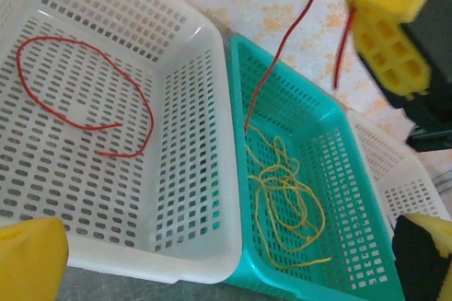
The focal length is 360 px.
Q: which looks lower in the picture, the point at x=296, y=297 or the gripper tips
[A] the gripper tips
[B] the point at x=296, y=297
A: [B]
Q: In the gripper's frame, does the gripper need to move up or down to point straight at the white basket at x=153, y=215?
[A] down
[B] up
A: [A]
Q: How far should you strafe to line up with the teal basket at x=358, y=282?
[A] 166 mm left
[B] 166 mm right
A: [B]
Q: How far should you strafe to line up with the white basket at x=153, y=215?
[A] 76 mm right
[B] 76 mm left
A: [B]
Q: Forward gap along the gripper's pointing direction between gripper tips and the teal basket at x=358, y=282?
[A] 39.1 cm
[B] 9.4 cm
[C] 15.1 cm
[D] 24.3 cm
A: [D]
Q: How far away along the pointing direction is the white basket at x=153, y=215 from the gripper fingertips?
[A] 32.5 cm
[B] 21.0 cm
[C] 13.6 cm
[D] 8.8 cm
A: [B]
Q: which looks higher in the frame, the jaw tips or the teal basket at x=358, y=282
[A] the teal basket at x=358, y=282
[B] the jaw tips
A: [B]
